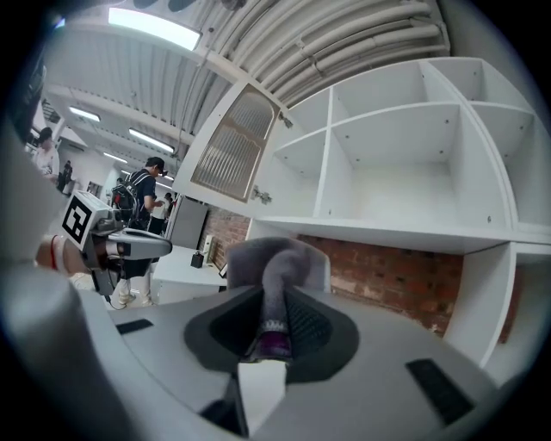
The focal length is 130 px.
<question>Which one is farther, camera-wise: point (300, 246) or the shelf at pixel (388, 226)? Reply in plain English. Answer 'unknown' if you can't see it.</question>
<answer>The farther one is the shelf at pixel (388, 226).</answer>
